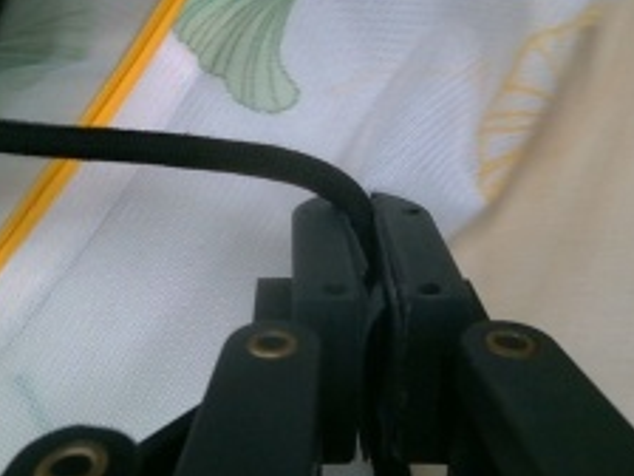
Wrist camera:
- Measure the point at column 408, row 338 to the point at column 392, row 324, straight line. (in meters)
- 0.004m
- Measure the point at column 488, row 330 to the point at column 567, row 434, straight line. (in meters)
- 0.017m
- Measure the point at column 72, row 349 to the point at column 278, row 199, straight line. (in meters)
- 0.048m
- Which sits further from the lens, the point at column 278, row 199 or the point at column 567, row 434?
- The point at column 278, row 199
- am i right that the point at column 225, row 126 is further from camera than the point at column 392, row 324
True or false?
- True
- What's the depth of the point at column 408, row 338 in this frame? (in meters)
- 0.077m
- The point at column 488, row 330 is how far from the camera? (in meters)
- 0.074m
